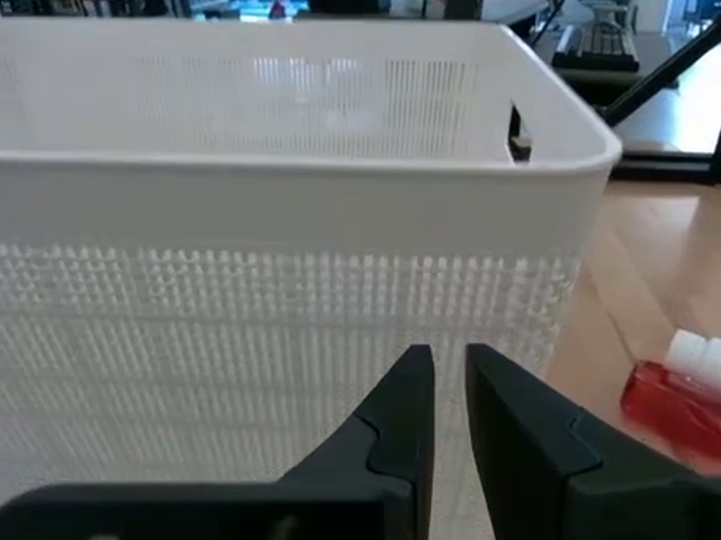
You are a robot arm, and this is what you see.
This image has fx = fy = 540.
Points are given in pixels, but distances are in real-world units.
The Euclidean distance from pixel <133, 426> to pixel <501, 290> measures 12.9 centimeters.
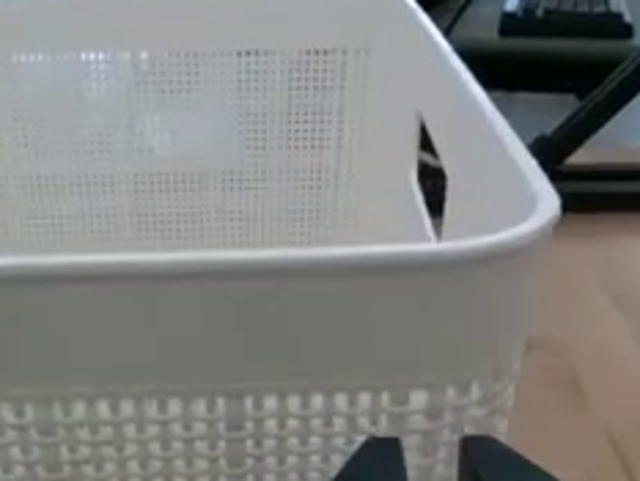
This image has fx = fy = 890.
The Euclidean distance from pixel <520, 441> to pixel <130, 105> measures 24.9 centimeters.
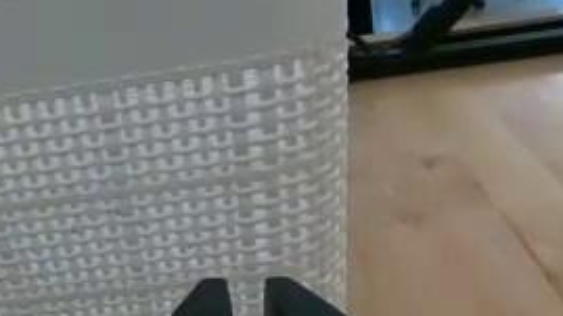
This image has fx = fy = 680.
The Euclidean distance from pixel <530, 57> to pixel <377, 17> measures 30.2 centimeters.
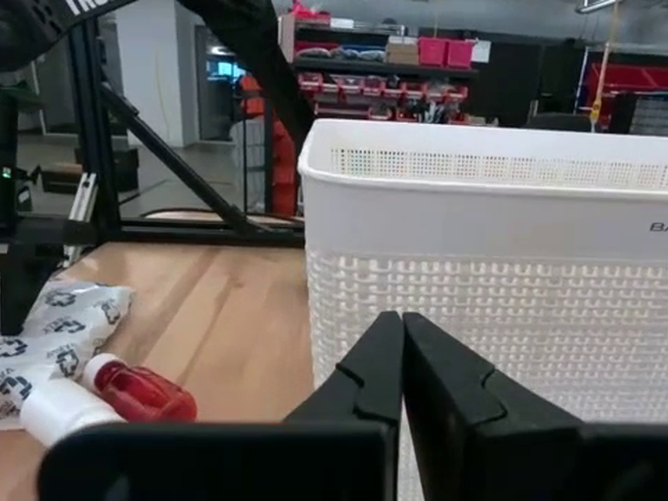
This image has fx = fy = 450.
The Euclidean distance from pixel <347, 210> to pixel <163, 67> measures 512.1 centimeters.
